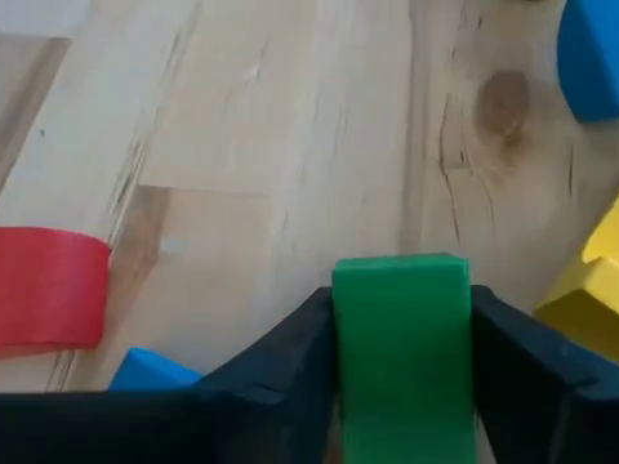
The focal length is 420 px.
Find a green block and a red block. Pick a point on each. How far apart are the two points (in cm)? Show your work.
Green block: at (400, 295), depth ≈ 9.0 cm
Red block: at (25, 277), depth ≈ 10.4 cm
Gap across the image ≈ 9.3 cm
Depth gap = 10.4 - 9.0 = 1.4 cm
Straight-line distance = √(gap across the image² + depth gap²) = √(9.3² + 1.4²) = 9.4 cm
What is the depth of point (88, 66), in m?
0.146
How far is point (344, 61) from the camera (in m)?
0.139
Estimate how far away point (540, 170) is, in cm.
12.2
